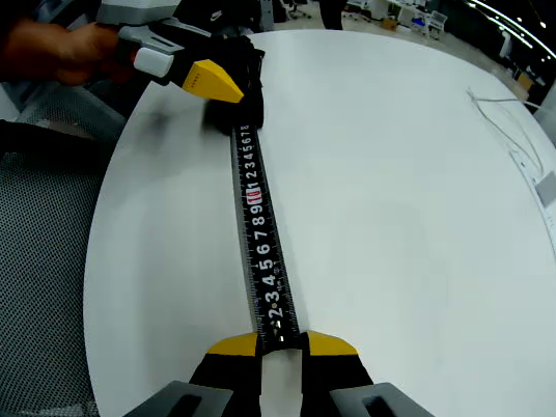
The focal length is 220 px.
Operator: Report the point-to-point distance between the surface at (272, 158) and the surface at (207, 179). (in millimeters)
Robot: 59 millimeters
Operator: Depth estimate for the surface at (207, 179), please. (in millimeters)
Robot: 183 millimeters
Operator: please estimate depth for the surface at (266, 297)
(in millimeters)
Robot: 111 millimeters
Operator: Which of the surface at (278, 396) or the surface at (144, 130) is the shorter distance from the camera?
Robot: the surface at (278, 396)
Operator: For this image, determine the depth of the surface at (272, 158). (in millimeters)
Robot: 187 millimeters
